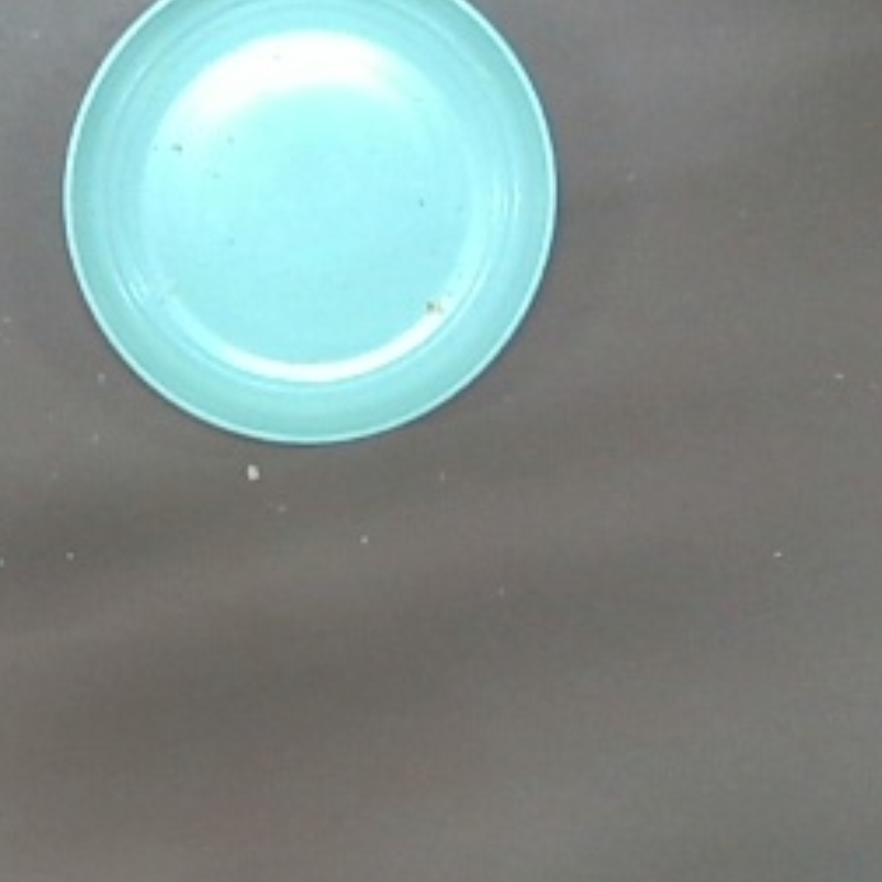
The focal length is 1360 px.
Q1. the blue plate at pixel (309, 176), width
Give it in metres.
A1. 0.198

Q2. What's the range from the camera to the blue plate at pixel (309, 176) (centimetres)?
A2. 56.2

